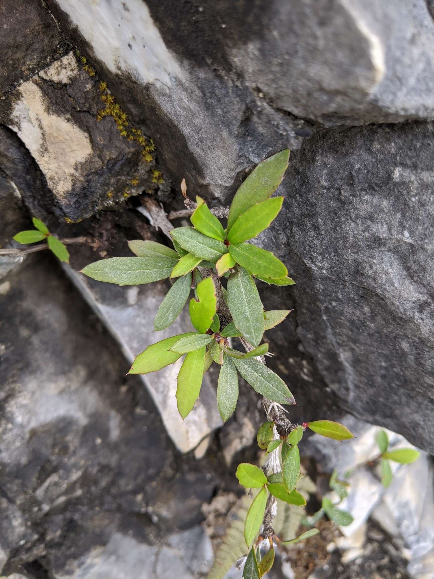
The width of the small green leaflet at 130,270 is 1 cm.
